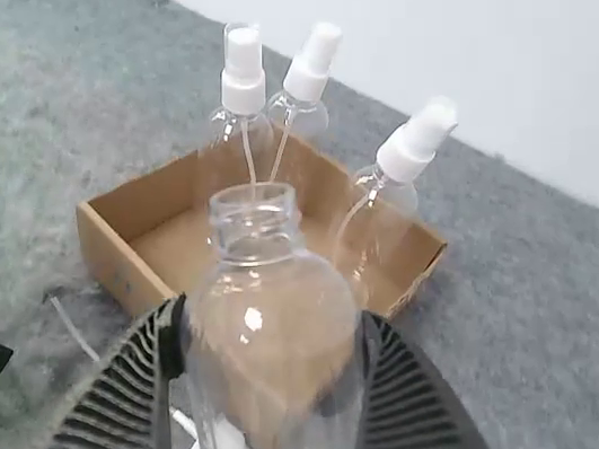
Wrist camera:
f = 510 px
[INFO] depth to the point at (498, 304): 35.9 centimeters
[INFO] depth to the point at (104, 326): 28.6 centimeters
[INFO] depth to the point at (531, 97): 45.4 centimeters
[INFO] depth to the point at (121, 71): 46.0 centimeters
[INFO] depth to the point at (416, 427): 8.8 centimeters
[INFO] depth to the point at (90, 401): 9.0 centimeters
